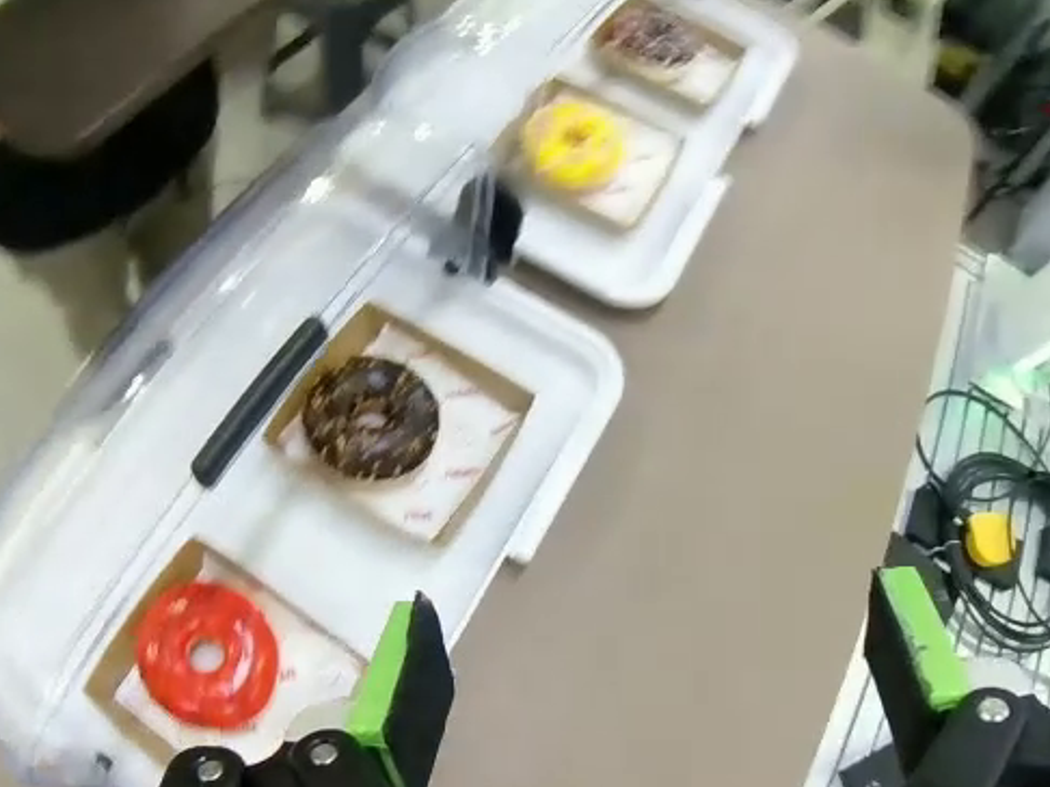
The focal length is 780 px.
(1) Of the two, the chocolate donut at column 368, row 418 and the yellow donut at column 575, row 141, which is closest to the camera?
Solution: That would be the chocolate donut.
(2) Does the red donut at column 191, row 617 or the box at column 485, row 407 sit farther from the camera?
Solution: The box.
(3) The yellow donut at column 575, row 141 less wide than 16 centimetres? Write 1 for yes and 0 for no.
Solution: 1
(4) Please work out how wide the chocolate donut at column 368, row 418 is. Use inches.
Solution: Looks like 3.6 inches.
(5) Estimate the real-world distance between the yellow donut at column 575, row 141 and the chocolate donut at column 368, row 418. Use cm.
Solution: ~31.2 centimetres
